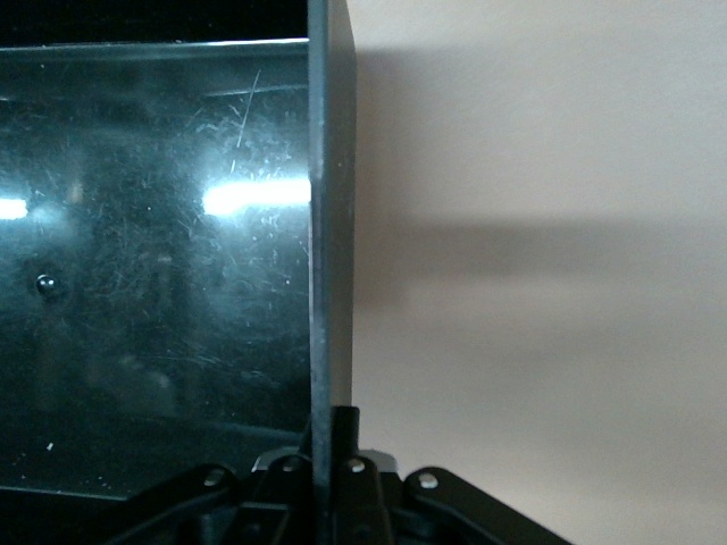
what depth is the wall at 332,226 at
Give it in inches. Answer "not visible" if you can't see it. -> 4.5 in
